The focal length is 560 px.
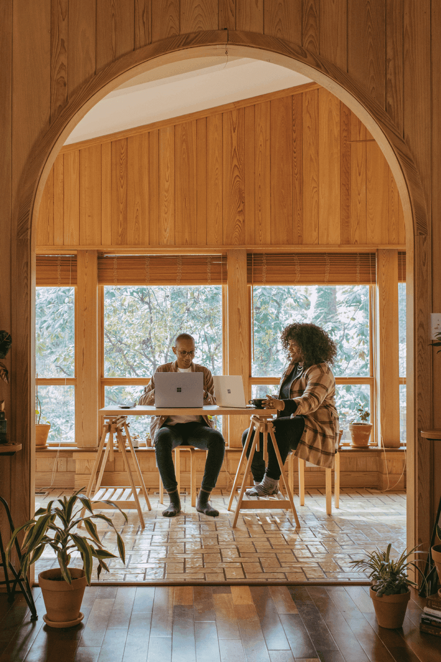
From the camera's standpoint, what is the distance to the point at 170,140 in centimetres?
489

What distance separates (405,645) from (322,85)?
105 inches

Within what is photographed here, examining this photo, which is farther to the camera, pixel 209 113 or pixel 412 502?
pixel 209 113

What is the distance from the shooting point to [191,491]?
4340 mm

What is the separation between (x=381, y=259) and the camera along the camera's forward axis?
503cm

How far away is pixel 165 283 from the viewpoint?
5055 mm

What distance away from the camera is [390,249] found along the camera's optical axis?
504cm

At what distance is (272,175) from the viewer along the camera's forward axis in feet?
16.1

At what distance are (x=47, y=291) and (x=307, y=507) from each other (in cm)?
291

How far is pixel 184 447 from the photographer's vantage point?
172 inches

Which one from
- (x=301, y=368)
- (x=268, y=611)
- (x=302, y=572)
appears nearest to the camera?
(x=268, y=611)

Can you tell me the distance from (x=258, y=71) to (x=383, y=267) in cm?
199

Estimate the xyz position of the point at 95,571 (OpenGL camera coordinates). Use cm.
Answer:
(-66, -127, -295)

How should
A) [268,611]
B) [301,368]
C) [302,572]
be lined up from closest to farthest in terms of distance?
1. [268,611]
2. [302,572]
3. [301,368]

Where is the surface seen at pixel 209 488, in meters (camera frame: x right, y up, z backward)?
(-0.08, -1.16, -4.12)

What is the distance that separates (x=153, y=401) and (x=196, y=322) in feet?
3.44

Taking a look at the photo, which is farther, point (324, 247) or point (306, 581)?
point (324, 247)

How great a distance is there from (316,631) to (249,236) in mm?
3335

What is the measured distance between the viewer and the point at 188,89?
4.31m

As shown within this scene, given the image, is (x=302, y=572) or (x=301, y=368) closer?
(x=302, y=572)

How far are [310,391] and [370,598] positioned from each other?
1751 mm

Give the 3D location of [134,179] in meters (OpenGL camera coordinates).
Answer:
(-0.75, 1.32, -4.88)

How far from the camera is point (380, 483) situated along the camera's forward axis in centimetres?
496
